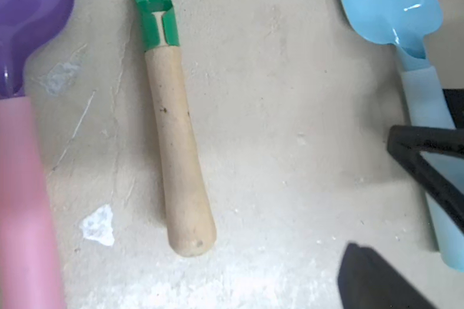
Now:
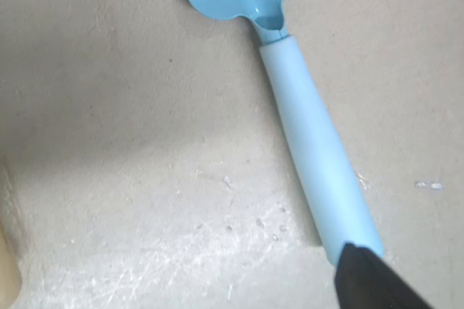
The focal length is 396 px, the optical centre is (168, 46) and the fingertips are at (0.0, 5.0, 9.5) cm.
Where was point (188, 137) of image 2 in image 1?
[334, 138]
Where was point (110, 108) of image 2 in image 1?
[276, 101]
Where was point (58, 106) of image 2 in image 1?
[237, 93]
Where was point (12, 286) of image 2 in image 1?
[210, 239]
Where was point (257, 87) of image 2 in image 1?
[394, 106]
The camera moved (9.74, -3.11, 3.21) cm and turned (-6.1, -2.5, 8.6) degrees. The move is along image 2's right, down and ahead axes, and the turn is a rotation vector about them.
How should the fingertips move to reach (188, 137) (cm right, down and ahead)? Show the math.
Same point in image 1: (334, 138)
Lens distortion: small
With the camera's turn undone = (334, 138) rotated by (6.1, 2.5, -8.6) degrees = (361, 69)
Shift in x = 361 - 188 = 173 px
Pixels from centre = 361 - 168 = 193 px
Depth = (focal length * move right - pixels from centre * move ahead) / shift = (396 * 9.74 - 193 * 3.21) / 173 = (3857.04 - 619.53) / 173 = 3237.51 / 173 = 18.7 cm
Right of the camera ~ 1.0 cm
Down from the camera ~ 4.0 cm
Offset = (right, down, depth) - fingertips = (1.0, 4.0, 18.7) - (0.0, 5.0, 9.5) = (1.0, -1.0, 9.2) cm
Between the fingers? no
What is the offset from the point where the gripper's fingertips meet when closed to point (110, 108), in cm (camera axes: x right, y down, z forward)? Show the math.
Same point in image 1: (276, 101)
Lens distortion: small
With the camera's turn undone = (276, 101) rotated by (6.1, 2.5, -8.6) degrees = (298, 41)
Shift in x = 298 - 110 = 188 px
Pixels from centre = 298 - 168 = 130 px
Depth = (focal length * move right - pixels from centre * move ahead) / shift = (396 * 9.74 - 130 * 3.21) / 188 = (3857.04 - 417.3) / 188 = 3439.74 / 188 = 18.3 cm
Right of the camera ~ -2.7 cm
Down from the camera ~ 2.7 cm
Offset = (right, down, depth) - fingertips = (-2.7, 2.7, 18.3) - (0.0, 5.0, 9.5) = (-2.7, -2.3, 8.8) cm
Between the fingers? no
